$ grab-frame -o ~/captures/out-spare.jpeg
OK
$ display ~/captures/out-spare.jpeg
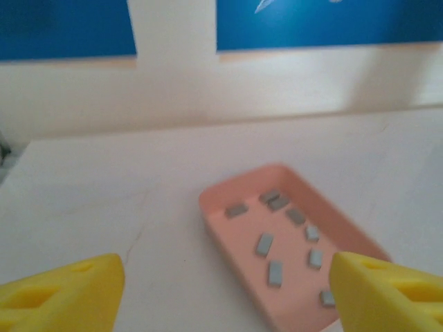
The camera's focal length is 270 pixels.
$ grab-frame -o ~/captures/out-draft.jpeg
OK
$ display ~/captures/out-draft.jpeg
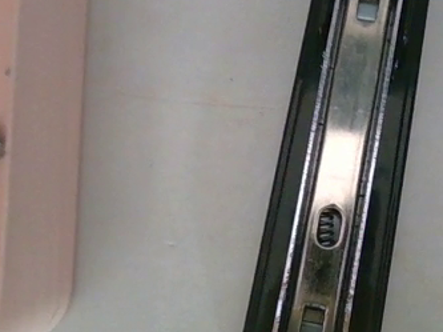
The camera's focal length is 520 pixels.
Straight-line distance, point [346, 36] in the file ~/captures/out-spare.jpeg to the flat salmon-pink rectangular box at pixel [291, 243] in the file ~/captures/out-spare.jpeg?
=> 0.362 metres
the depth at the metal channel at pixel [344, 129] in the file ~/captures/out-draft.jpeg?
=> 0.119 metres
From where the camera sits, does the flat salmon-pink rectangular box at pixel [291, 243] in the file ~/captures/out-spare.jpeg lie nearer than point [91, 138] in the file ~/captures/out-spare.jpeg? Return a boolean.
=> true
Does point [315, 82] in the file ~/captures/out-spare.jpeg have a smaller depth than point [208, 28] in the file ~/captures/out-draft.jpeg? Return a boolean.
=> false
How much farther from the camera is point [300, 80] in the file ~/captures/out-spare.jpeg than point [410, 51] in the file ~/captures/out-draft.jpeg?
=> 0.364 metres
